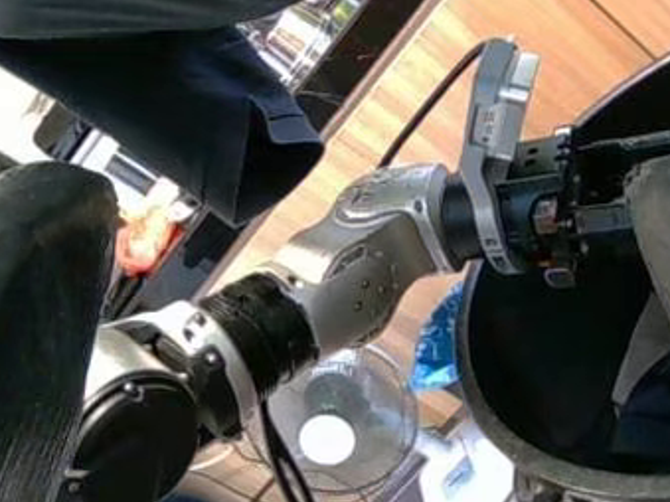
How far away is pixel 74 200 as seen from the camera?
3.38 inches

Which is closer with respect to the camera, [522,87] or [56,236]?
[56,236]

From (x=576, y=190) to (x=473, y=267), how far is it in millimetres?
102

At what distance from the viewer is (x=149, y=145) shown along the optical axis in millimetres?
577

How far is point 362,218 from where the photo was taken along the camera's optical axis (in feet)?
1.293

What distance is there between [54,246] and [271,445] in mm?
304

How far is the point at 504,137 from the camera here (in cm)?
34.5

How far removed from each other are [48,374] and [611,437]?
1.376 feet

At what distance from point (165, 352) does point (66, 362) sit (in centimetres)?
26.0

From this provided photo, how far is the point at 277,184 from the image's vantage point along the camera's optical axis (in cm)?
59.7

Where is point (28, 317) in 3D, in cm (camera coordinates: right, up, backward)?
(-2.7, -0.6, -7.3)

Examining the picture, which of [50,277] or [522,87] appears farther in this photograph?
[522,87]

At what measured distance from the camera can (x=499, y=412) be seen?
15.19 inches

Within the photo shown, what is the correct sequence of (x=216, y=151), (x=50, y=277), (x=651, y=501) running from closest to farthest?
(x=50, y=277) → (x=651, y=501) → (x=216, y=151)

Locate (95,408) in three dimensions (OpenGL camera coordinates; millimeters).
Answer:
(-88, -57, -303)

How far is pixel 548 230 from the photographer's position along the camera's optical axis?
353mm

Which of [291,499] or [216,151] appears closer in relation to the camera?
[291,499]

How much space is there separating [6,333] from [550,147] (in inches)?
12.83

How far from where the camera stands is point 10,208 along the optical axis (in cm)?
7.8

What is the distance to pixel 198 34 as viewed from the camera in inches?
23.55

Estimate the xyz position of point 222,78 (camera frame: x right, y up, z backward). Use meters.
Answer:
(-0.087, 0.135, -0.610)

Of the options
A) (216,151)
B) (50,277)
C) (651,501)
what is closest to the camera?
(50,277)

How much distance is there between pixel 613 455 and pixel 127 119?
39.1 cm
